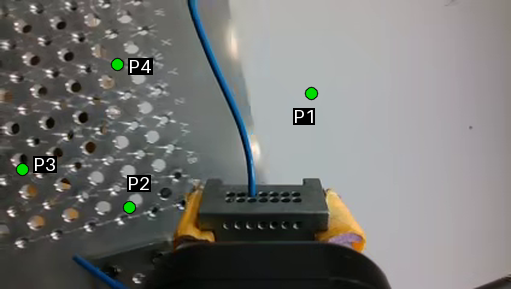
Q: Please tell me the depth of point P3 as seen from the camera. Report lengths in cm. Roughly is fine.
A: 22
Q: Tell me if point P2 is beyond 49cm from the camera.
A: No.
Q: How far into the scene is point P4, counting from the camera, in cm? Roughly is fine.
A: 24
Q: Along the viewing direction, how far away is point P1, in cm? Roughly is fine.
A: 28
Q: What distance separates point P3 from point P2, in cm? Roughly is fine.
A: 7
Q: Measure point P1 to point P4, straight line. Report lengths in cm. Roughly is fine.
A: 14
